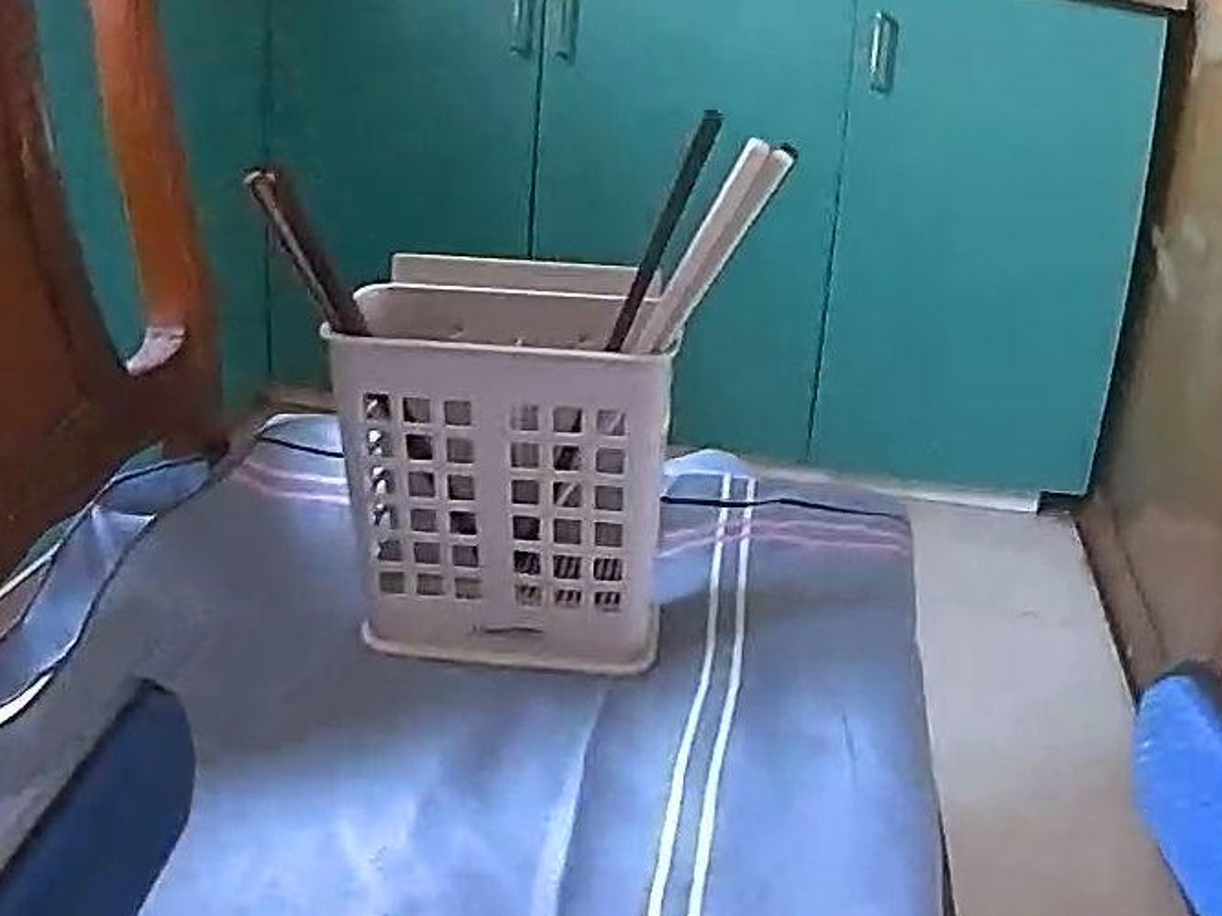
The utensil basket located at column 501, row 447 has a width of thirteen centimetres.
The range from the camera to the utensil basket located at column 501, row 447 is forty-five centimetres.
